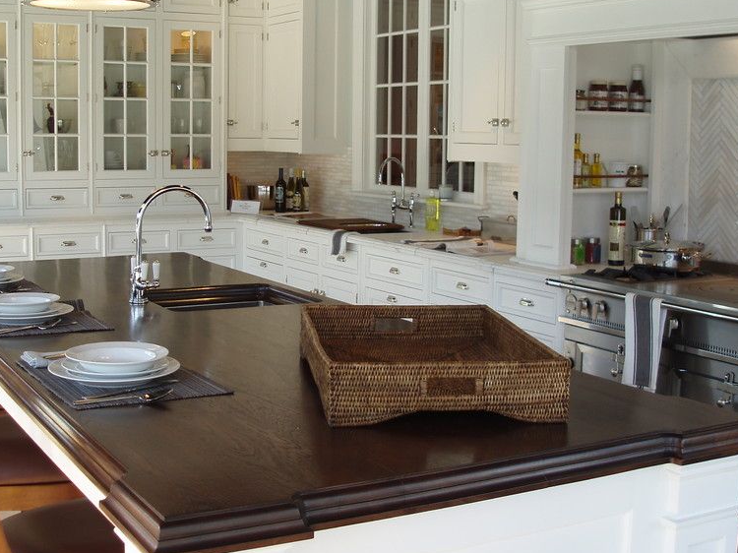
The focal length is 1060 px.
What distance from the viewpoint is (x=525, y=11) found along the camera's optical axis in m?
4.71

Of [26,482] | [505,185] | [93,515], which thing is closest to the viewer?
[93,515]

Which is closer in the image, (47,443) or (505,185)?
(47,443)

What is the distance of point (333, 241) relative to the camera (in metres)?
6.14

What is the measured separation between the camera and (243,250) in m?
7.35

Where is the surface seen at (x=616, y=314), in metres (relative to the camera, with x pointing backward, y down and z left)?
(-4.13, 0.15, -0.95)

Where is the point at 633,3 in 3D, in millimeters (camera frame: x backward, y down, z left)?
(-4204, -1069, -1033)

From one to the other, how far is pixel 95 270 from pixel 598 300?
205 cm

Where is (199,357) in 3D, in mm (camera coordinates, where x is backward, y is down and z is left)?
(-2685, 207, 432)

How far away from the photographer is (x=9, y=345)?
9.23 feet

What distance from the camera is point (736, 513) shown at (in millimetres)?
2074

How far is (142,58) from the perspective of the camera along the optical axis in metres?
7.09

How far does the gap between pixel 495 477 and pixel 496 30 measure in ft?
12.6

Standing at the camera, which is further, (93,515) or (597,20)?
(597,20)

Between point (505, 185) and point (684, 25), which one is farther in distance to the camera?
point (505, 185)

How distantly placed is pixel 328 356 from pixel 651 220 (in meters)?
3.00

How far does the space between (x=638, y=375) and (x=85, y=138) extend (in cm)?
434

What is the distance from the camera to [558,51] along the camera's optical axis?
15.1ft

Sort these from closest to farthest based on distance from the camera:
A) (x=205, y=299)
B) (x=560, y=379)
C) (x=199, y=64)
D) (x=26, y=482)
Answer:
(x=560, y=379)
(x=26, y=482)
(x=205, y=299)
(x=199, y=64)

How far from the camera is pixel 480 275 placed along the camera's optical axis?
5.02m

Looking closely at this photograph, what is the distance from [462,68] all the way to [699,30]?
172 centimetres

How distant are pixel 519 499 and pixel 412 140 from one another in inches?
192

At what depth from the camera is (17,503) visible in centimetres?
287
